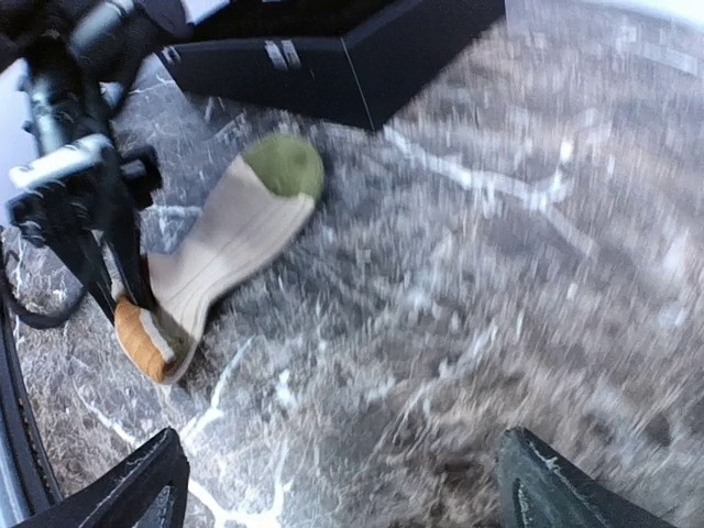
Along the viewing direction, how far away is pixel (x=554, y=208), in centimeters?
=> About 18.3 cm
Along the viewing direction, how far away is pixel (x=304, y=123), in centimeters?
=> About 30.0 cm
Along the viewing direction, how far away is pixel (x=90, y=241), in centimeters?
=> About 18.3 cm
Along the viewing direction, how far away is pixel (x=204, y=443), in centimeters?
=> About 17.2 cm
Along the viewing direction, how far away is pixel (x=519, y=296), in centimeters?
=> About 16.5 cm
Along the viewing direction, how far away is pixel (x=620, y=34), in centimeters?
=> About 25.5 cm
